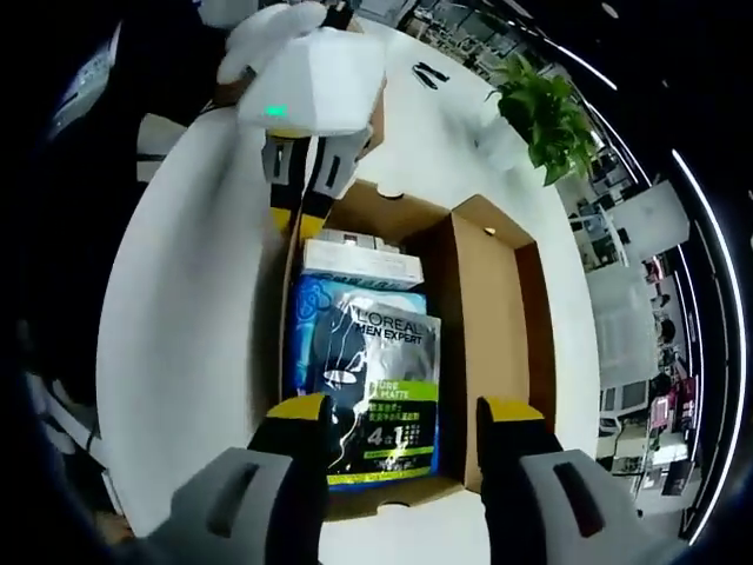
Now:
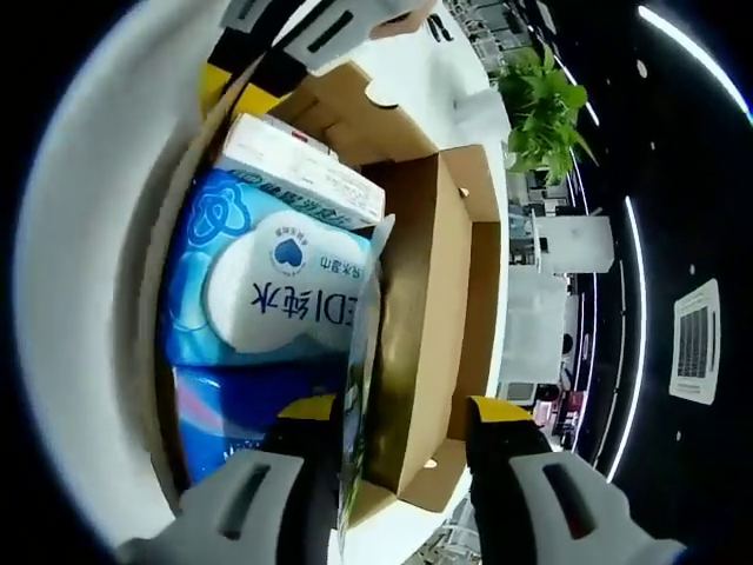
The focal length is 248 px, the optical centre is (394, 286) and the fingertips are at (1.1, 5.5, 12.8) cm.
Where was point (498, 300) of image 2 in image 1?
[551, 313]
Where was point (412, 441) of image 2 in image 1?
[470, 441]
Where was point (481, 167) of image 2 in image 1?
[491, 209]
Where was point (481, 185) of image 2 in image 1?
[500, 221]
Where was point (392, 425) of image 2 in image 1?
[455, 430]
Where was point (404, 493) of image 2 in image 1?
[471, 484]
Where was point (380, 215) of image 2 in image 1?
[419, 277]
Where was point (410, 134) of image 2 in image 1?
[423, 210]
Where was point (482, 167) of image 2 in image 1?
[492, 209]
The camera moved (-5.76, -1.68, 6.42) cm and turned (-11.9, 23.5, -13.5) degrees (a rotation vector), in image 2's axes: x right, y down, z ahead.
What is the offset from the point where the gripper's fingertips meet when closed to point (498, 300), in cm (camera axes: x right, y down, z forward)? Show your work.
In image 1: (551, 313)
Lens distortion: too large to triangulate
Depth by eye ≈ 30.1 cm
Right of the camera ≈ 13.5 cm
Down from the camera ≈ 1.8 cm
Offset = (right, down, depth) - fingertips = (13.5, 1.8, 30.1) - (1.1, 5.5, 12.8) = (12.4, -3.7, 17.3) cm
Between the fingers? no
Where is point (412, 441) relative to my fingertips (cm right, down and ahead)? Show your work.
In image 1: (470, 441)
Lens distortion: too large to triangulate
Depth by eye ≈ 17.3 cm
Right of the camera ≈ 1.5 cm
Down from the camera ≈ 12.7 cm
Offset = (right, down, depth) - fingertips = (1.5, 12.7, 17.3) - (1.1, 5.5, 12.8) = (0.4, 7.2, 4.5) cm
Between the fingers? no
